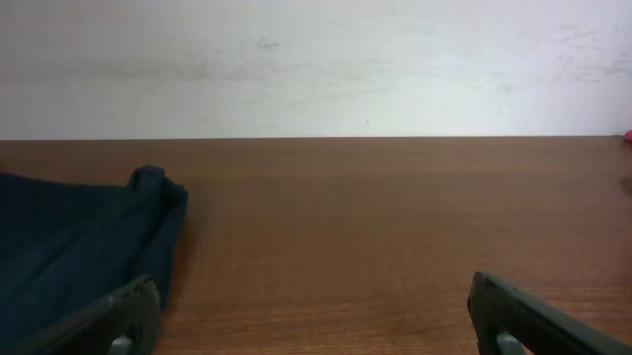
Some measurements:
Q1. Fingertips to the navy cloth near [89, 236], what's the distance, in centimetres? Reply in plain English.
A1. I estimate 28.2 cm.

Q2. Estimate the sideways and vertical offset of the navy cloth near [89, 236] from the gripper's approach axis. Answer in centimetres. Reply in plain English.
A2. Go 20.6 cm to the left and 10.1 cm down.

